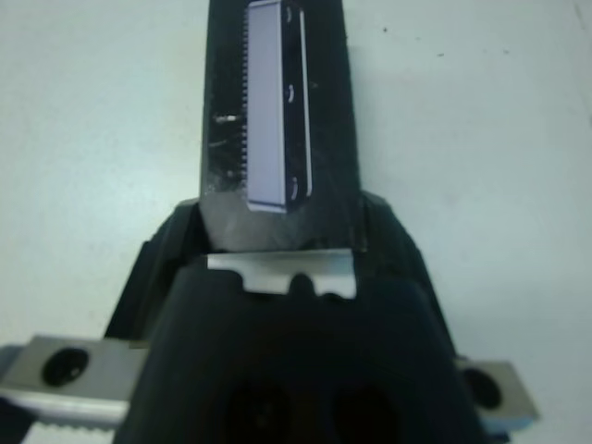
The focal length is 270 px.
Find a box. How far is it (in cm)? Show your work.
Pixel: (280, 171)
Edge pixels: (203, 125), (353, 125)
Size in the image = 353 - 203 = 150 px
Physical size ≈ 5.8 cm
Distance = focal length × physical size / size in the image = 270 × 5.8 / 150 = 10.4 cm
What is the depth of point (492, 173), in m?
0.14
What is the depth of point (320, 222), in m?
0.09
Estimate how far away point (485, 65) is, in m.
0.15
